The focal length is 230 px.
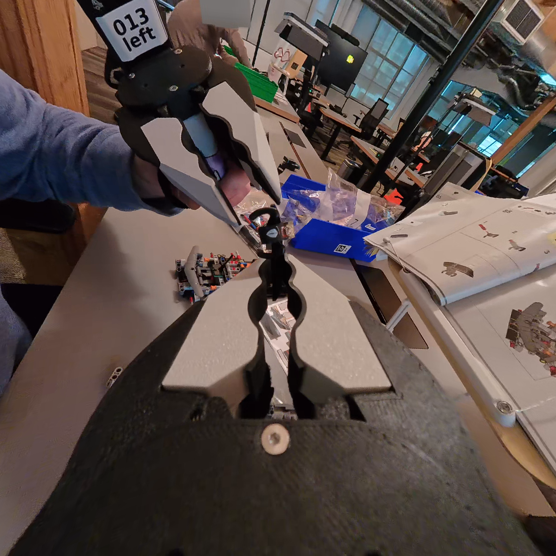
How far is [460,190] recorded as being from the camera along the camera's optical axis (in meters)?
0.43

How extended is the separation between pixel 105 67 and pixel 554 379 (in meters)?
2.54

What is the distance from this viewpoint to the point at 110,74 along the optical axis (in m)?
1.66

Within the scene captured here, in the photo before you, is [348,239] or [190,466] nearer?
[190,466]

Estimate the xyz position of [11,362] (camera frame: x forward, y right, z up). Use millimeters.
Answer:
(248, -284, -89)

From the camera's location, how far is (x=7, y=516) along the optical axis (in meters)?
0.19

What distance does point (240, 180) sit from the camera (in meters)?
0.21

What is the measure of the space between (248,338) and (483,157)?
80.8 centimetres

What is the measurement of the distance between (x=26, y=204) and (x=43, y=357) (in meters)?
0.27

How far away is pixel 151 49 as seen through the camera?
0.17 m

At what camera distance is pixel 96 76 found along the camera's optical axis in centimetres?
277.4

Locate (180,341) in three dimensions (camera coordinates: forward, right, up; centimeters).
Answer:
(7.6, -3.2, -2.1)

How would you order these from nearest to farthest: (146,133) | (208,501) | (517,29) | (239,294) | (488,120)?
(208,501)
(239,294)
(146,133)
(488,120)
(517,29)

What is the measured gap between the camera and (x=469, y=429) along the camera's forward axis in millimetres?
427

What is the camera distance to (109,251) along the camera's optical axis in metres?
0.38

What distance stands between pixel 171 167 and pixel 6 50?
555 mm

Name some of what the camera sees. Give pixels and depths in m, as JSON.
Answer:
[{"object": "slim black lego assembly", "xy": [272, 237], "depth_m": 0.105}]

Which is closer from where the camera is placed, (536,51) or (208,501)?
(208,501)
